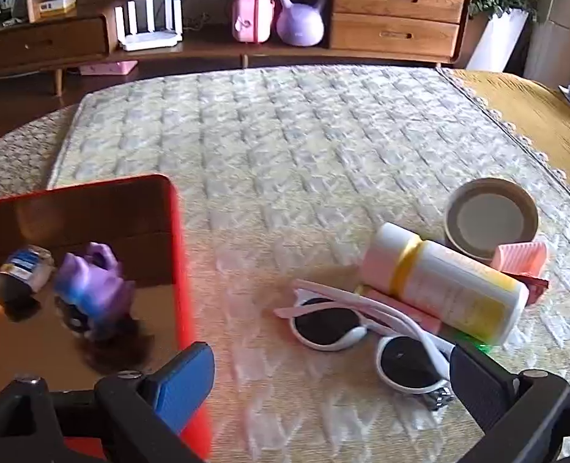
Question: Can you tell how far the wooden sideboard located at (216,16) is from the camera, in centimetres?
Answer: 178.2cm, roughly.

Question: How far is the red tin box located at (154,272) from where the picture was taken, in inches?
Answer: About 12.4in.

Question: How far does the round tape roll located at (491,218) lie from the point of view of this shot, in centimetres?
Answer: I'd estimate 32.6cm.

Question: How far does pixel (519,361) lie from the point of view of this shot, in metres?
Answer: Around 0.262m.

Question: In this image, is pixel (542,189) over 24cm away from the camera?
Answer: yes

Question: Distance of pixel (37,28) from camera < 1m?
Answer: no

